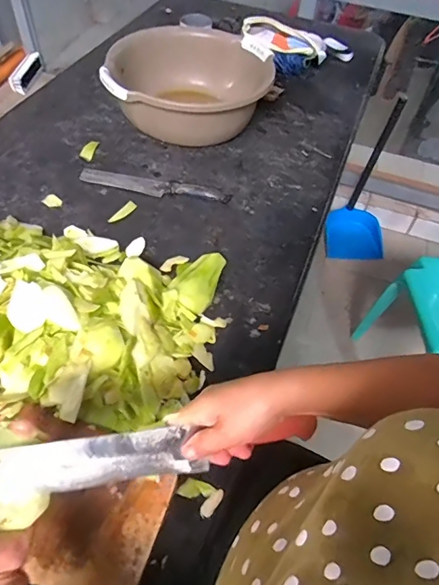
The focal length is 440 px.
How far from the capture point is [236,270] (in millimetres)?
741

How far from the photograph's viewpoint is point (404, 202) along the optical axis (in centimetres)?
190.9

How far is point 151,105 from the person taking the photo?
0.845 metres

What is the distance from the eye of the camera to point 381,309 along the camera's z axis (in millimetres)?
1449

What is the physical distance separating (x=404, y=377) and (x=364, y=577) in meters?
0.202

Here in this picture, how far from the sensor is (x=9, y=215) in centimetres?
76.7

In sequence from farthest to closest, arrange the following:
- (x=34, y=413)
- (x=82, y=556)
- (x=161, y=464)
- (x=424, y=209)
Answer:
(x=424, y=209), (x=34, y=413), (x=82, y=556), (x=161, y=464)

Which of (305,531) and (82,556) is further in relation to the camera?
(82,556)

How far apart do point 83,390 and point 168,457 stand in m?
0.188

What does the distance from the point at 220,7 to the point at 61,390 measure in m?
1.393

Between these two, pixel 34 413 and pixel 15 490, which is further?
pixel 34 413

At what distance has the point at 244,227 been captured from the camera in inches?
31.85

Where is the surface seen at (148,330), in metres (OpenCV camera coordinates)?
(-0.099, 0.053, 0.611)

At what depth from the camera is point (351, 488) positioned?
25.7 centimetres

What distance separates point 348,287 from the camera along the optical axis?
5.424ft

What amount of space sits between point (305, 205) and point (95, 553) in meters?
0.676

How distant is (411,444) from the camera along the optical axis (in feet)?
0.833

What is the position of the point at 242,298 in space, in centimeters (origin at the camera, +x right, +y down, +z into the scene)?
(3.7, 1.0, 70.4)

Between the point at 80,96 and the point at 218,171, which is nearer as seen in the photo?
the point at 218,171

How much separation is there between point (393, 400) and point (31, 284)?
47.9 centimetres

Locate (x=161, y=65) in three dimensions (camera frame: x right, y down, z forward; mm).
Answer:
(-139, -539, 1038)

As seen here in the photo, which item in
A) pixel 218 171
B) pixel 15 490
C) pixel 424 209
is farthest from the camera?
pixel 424 209

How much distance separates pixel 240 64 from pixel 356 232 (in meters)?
0.976
